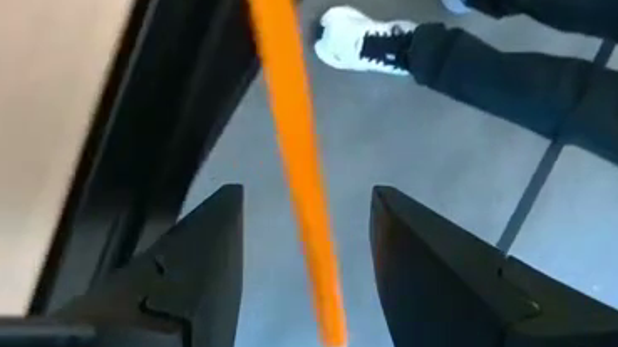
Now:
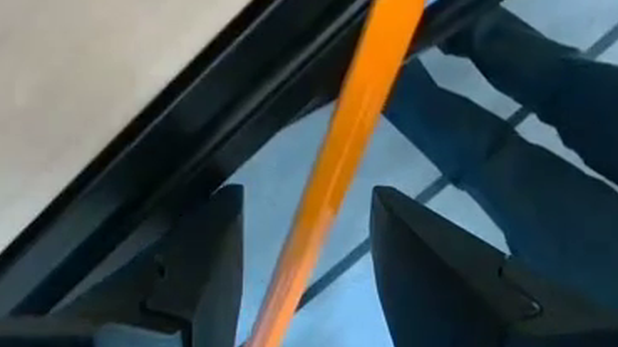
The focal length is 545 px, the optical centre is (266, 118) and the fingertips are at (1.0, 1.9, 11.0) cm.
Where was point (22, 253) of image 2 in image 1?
[67, 245]
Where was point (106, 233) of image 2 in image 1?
[133, 224]
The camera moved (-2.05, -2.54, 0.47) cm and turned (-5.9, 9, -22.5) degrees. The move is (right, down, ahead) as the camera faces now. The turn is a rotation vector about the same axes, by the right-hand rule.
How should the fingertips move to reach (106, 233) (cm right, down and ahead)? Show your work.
Same point in image 1: (133, 224)
Lens distortion: small
With the camera's turn undone = (133, 224) rotated by (5.9, -9, 22.5) degrees = (20, 94)
Shift in y = 94 − 233 = -139 px
Pixels from centre = 94 − 118 = -24 px
Depth = (focal length × move down − pixels from centre × move ahead) / shift = (545 × (-2.54) − (-24) × 0.47) / (-139) = (-1384.3 − (-11.28)) / (-139) = -1373.02 / (-139) = 9.9 cm
Right of the camera = (x − centre x) × depth / focal length = (106 − 266) × 9.9 / 545 = -2.9 cm
Down from the camera = (y − centre y) × depth / focal length = (233 − 118) × 9.9 / 545 = 2.1 cm
Offset = (right, down, depth) − fingertips = (-2.9, 2.1, 9.9) − (1.0, 1.9, 11.0) = (-3.9, 0.2, -1.1) cm
Between the fingers? maybe
